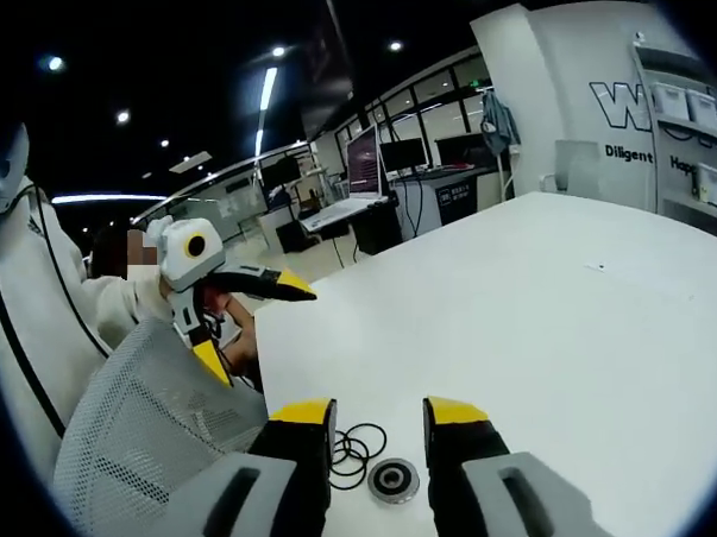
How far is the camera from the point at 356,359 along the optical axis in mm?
329

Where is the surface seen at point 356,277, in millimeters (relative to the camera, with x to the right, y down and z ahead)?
(-5, 20, 577)

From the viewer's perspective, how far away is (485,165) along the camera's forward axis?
2.224m

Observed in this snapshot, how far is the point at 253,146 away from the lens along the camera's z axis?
4.797 metres

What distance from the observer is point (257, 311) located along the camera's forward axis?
0.566 meters

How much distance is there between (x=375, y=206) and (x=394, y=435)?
650 mm

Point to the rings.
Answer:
[353, 447]

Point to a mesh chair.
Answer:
(145, 429)

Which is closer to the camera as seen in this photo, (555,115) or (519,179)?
(555,115)

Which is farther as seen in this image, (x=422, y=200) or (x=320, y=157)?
(x=320, y=157)

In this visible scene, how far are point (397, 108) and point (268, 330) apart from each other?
5.090 meters

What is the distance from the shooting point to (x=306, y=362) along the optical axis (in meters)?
0.351

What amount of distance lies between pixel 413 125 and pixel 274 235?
323.0 cm

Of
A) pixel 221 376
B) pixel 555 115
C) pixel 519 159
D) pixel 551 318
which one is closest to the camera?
pixel 221 376

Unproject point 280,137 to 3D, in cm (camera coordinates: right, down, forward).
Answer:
(-175.6, -292.2, 487.1)

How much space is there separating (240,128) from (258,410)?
205.32 inches

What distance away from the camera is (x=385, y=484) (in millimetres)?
145

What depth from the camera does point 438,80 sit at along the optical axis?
3124mm

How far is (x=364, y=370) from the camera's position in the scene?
1.005ft
